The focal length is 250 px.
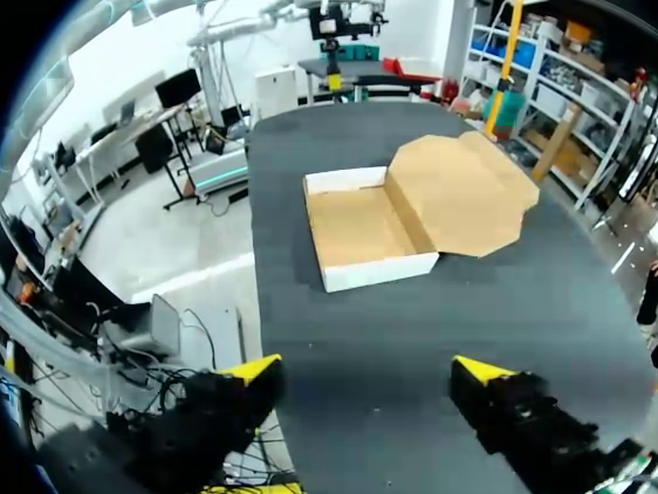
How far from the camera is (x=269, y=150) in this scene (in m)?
0.567

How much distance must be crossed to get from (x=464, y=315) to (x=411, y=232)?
14.2cm

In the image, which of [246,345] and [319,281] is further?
[246,345]

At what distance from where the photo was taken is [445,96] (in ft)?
9.449

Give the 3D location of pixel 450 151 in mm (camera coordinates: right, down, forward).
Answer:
(197, -166, 354)

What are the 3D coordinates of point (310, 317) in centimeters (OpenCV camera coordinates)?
(-2.3, 8.5, 28.7)

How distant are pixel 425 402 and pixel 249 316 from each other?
103.3 centimetres

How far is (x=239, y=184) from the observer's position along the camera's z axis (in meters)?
1.815

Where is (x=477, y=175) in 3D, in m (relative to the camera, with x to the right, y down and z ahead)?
(0.218, -0.114, 0.310)

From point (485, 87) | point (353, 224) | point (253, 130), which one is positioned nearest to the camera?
point (353, 224)

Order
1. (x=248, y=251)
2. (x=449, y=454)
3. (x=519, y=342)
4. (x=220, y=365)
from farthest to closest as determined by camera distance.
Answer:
(x=248, y=251), (x=220, y=365), (x=519, y=342), (x=449, y=454)

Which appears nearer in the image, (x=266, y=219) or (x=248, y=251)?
(x=266, y=219)

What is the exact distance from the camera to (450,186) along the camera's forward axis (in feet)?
1.055

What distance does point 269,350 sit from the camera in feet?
0.865

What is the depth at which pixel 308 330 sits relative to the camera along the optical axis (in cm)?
27.6

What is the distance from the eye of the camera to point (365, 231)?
36.6cm

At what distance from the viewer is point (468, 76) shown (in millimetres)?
2416

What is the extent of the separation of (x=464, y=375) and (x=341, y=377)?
188 millimetres

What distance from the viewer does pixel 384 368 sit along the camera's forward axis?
240mm

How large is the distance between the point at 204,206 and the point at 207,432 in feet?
6.336

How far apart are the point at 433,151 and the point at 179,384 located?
1.169m

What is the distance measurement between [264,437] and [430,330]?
85.6cm

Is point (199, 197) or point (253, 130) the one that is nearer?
point (253, 130)
